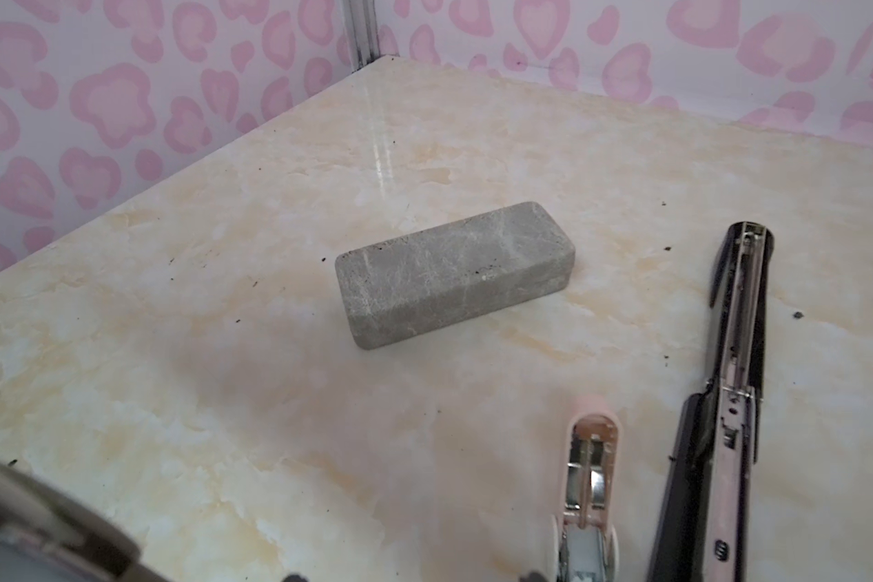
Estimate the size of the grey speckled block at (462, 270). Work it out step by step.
Physical size ≈ 15.8 cm
Edges: (344, 305), (569, 239)
Size in the image = √((569 - 344)² + (305 - 239)²) = 234 px
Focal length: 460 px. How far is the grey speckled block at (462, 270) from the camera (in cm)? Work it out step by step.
Depth = focal length · physical size / size in the image = 460 · 15.8 / 234 = 31.1 cm
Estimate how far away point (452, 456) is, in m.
0.262
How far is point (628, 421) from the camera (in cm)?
26.3
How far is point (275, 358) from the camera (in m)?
0.325
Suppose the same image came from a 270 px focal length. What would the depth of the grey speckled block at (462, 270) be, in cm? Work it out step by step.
Depth = focal length · physical size / size in the image = 270 · 15.8 / 234 = 18.2 cm
